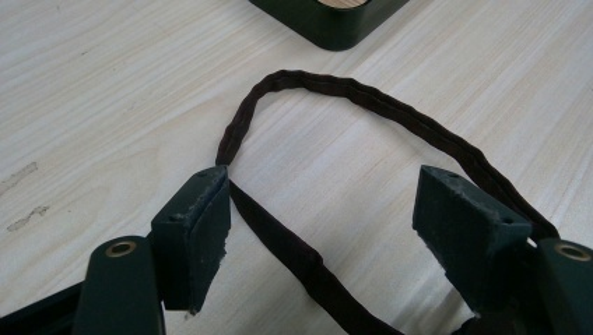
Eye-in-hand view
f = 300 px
How far away from the viewer does the spot at pixel x=185, y=36 sit? A rough figure will do. 20 cm
How much depth separates the spot at pixel x=189, y=224 from the strap at x=364, y=94? A rough figure will do. 11 cm
How much distance separates the camera from the spot at pixel x=0, y=176? A rough figure will do. 15 cm
The spot at pixel x=185, y=36 is how far from the strap at x=364, y=94? A rough figure will do. 12 cm
Please give distance of the spot at pixel x=127, y=95 from the spot at pixel x=294, y=112. A rough figure will do. 10 cm
I need to know which is nearer the camera, the spot at pixel x=479, y=253 or the spot at pixel x=474, y=76. the spot at pixel x=479, y=253
Can you tell how far the spot at pixel x=127, y=95 is from the camera? A rough figure will do. 18 cm
